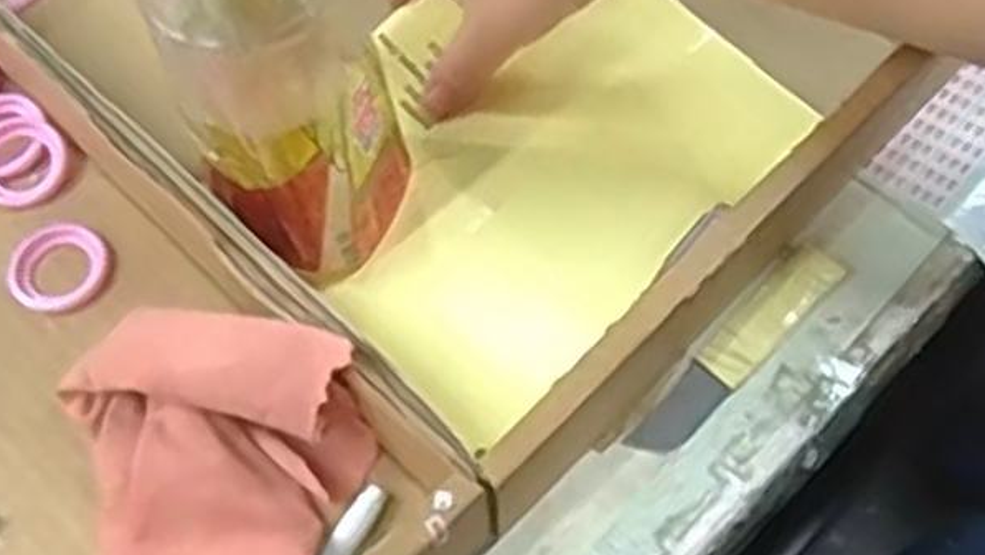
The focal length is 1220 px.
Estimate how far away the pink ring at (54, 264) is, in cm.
47.5
